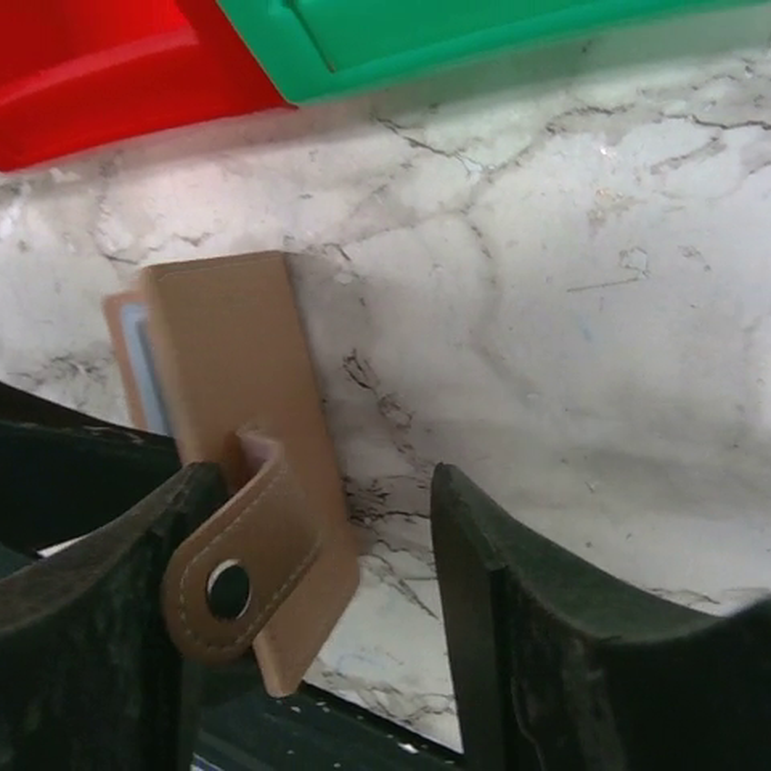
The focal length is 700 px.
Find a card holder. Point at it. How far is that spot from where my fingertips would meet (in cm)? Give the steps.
Where the fingertips would meet: at (326, 478), depth ≈ 14.9 cm
Card holder: at (208, 333), depth ≈ 16.7 cm
Forward = object depth - fingertip depth = 16.7 - 14.9 = 1.8 cm
Right of the fingertips ≈ -2.9 cm
Down from the fingertips ≈ -3.2 cm
Total distance = sqrt(forward^2 + right^2 + down^2) = sqrt(1.8^2 + (-2.9)^2 + (-3.2)^2) = 4.7 cm
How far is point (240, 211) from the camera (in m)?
0.226
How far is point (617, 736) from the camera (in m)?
0.051
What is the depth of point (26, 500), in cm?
19.2
